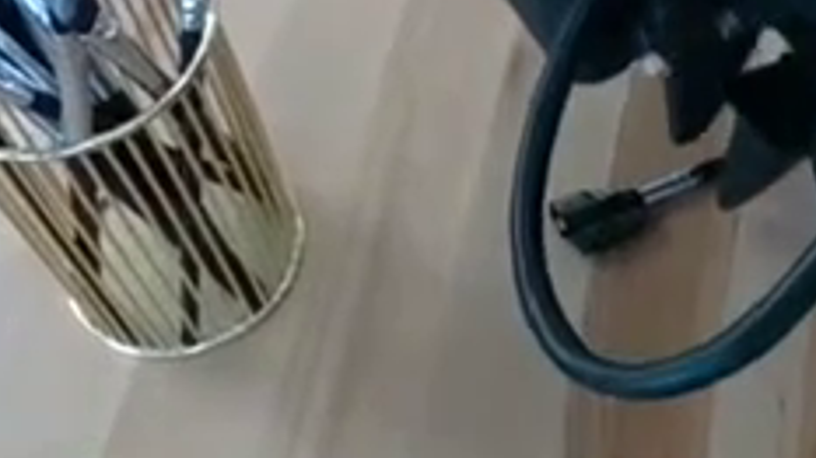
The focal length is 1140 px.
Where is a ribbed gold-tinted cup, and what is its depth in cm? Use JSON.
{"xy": [155, 215], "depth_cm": 31.1}
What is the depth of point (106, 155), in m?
0.285
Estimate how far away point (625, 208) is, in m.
0.371
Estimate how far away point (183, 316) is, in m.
0.348
